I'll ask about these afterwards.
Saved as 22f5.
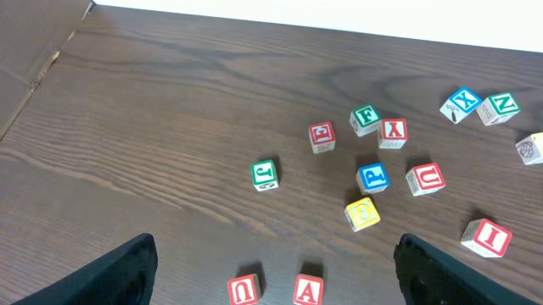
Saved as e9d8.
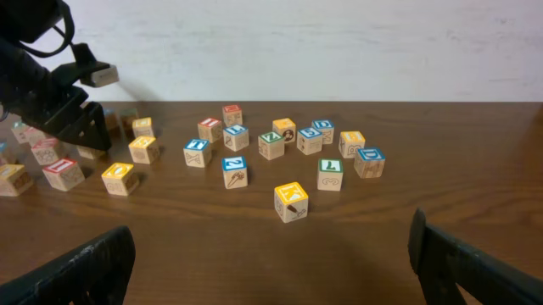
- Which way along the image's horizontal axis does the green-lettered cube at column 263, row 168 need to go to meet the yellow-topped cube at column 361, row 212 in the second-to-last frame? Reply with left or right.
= right
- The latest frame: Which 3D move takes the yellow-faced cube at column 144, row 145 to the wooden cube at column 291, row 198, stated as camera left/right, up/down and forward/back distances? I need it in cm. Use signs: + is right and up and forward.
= [+20.8, -6.1, -10.0]
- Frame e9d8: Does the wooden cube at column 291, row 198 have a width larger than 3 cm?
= yes
